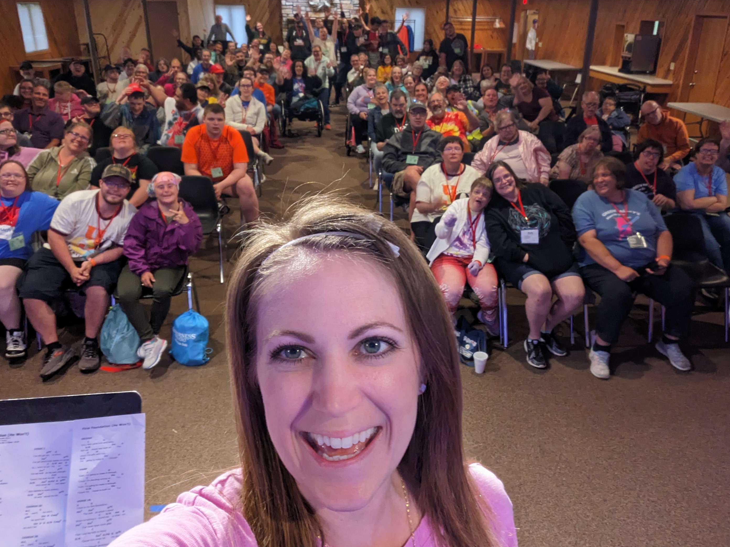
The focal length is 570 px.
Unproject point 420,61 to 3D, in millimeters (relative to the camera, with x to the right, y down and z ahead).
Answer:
(1219, -4682, 12492)

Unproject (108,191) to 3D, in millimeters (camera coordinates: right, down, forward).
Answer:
(-1655, -530, 3718)

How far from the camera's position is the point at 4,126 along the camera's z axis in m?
4.58

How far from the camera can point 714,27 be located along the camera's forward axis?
9.54 meters

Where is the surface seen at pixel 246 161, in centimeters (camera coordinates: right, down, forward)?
(-111, -105, 533)

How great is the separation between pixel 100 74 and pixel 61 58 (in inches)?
38.3

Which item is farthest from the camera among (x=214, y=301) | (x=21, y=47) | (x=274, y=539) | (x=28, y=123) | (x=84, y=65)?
(x=21, y=47)

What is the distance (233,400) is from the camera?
2.85ft

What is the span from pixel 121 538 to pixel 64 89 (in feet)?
23.8

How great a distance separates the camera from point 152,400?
3.34m

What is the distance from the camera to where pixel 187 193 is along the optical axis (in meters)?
4.78

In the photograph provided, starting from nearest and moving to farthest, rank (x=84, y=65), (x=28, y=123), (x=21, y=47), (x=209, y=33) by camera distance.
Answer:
(x=28, y=123) < (x=84, y=65) < (x=21, y=47) < (x=209, y=33)

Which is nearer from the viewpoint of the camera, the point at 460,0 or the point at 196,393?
the point at 196,393

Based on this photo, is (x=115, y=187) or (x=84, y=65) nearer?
(x=115, y=187)

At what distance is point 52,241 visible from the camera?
145 inches

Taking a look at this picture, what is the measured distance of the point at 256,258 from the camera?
2.72 ft

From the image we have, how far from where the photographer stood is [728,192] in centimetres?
713

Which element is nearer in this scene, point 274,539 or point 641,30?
point 274,539

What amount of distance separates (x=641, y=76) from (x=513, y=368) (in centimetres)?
969

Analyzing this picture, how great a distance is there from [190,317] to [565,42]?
1390 centimetres

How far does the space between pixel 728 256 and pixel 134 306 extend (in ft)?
14.3

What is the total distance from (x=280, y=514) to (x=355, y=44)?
43.7ft

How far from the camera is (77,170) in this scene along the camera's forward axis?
4.62m
